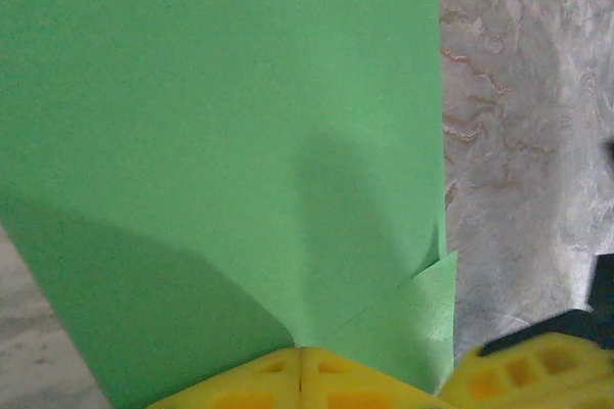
Compute the left/right, up/down and forward/back components of the move to the green paper sheet at (203, 153), in the hand frame. A rough figure will do. Reply in plain English.
Answer: To get to the green paper sheet at (203, 153): 2 centimetres to the left, 5 centimetres up and 0 centimetres back.
